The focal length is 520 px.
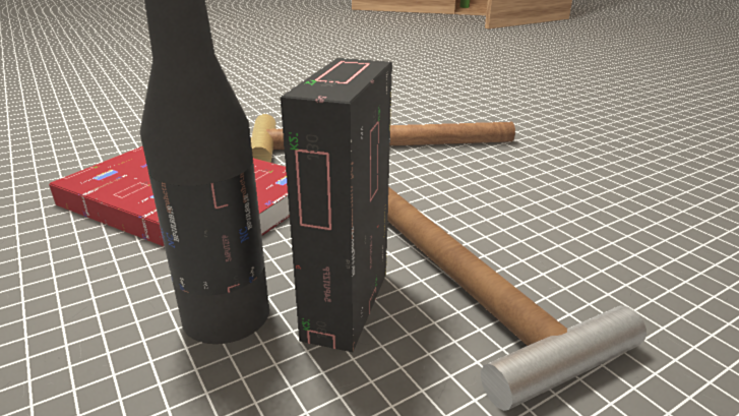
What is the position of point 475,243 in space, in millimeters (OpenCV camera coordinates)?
(91, 31, 449)

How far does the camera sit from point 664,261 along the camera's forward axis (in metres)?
0.427

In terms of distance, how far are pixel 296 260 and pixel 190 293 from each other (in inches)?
2.80

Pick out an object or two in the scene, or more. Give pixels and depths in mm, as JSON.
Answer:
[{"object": "bottle", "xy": [199, 162], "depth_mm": 279}, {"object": "hammer", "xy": [520, 317], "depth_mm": 333}, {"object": "box", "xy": [337, 195], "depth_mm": 281}]

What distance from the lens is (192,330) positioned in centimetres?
33.9

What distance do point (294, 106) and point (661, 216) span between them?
0.394 metres

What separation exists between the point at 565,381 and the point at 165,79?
0.934ft

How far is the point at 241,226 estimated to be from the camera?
310 mm

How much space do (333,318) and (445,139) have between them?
364 mm

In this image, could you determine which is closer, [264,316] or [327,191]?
[327,191]

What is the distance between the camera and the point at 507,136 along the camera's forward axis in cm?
64.1

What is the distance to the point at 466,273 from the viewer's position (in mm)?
376

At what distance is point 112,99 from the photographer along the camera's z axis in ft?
2.623

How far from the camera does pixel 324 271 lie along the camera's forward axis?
0.308 metres

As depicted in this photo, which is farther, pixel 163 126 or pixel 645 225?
pixel 645 225

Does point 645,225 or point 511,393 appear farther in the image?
point 645,225

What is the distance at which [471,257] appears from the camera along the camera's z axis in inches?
15.14

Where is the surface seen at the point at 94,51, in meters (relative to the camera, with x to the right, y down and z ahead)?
(-0.569, -0.323, 1.083)
